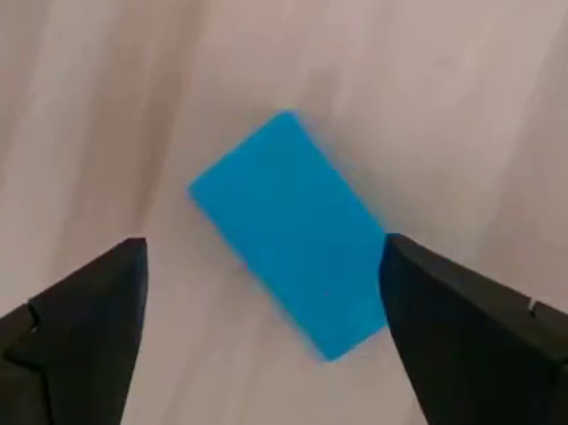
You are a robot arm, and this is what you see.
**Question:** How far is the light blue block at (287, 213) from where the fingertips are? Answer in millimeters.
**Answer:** 30 millimetres.

